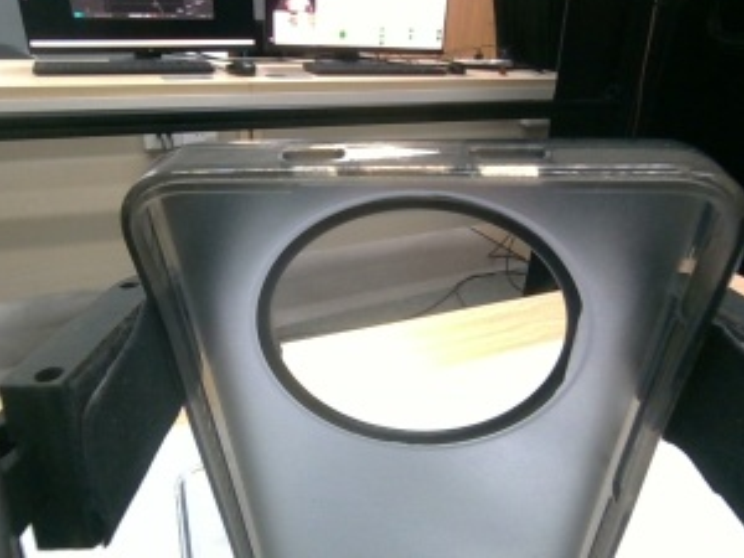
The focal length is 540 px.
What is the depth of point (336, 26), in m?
1.695
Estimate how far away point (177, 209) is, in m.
0.069
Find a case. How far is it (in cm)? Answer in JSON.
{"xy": [336, 487], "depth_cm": 9.2}
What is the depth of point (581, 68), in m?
1.290
